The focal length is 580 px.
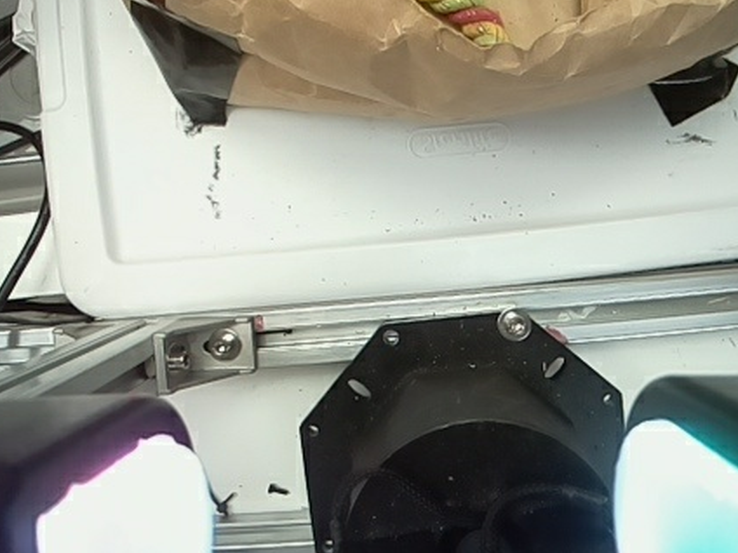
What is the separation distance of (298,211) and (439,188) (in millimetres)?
68

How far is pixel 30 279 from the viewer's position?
303 millimetres

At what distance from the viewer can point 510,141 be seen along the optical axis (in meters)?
0.265

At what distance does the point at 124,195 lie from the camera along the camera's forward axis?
28.2 centimetres

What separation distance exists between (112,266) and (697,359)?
28.5cm

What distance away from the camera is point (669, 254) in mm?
260

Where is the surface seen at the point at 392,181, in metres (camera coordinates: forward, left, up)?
(0.271, -0.011, 0.045)

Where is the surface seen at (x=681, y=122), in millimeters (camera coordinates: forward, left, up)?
(257, -147, 72)

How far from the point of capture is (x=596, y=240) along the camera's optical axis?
26.3 centimetres

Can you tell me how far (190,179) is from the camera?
0.279 m

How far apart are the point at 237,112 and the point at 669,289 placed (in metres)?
0.223

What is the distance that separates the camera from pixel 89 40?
0.278 meters

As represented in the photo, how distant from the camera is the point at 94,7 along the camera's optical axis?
0.277m

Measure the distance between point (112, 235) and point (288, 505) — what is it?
0.157 m

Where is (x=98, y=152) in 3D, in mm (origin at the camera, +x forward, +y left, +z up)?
(282, 134, 61)

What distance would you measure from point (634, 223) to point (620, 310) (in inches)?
1.63

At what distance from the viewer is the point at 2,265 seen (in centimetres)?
30.8

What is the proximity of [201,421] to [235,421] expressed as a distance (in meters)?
0.017
